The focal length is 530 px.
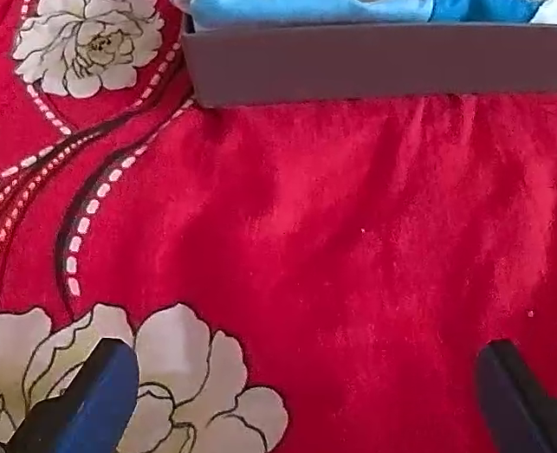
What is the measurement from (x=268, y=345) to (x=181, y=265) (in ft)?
0.14

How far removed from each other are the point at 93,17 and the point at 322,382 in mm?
235

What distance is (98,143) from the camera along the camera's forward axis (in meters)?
0.22

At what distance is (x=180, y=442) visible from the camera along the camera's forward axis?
0.491 ft

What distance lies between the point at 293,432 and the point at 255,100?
0.14 m

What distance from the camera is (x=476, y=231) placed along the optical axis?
0.588 feet

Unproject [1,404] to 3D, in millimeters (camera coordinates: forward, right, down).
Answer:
(144, -87, 56)

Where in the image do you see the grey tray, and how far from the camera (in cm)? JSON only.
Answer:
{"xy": [472, 66], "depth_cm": 21.4}

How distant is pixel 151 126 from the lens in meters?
0.23

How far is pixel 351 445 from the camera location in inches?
5.50

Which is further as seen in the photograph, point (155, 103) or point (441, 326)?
point (155, 103)

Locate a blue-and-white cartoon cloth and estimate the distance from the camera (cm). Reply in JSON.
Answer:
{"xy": [390, 5], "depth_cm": 19.5}

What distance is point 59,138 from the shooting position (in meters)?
0.21

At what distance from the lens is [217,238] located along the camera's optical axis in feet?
0.61

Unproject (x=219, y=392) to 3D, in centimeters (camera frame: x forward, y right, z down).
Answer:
(15.5, -1.8, 5.0)

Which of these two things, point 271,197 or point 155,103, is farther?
point 155,103

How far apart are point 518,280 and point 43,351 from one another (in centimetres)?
15.7

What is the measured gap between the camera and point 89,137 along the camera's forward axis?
21.6 cm

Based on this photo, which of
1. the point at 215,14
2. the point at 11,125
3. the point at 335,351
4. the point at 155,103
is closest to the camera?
the point at 335,351
